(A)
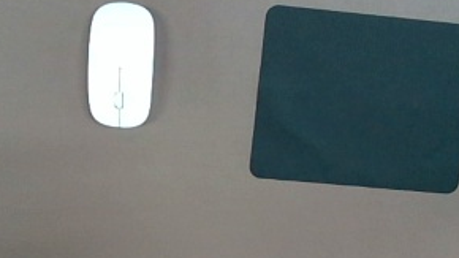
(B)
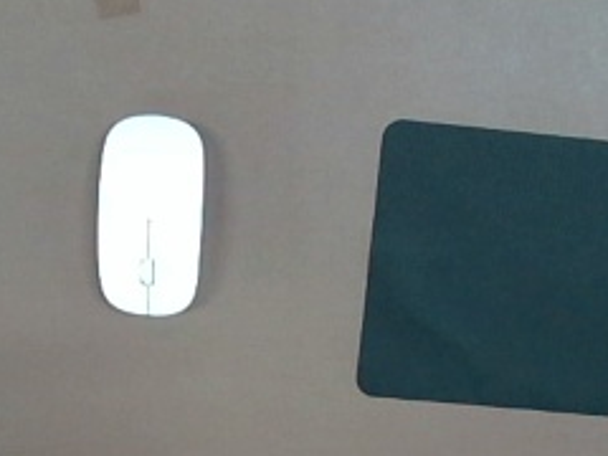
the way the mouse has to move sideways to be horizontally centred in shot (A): right.
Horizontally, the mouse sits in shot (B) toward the left.
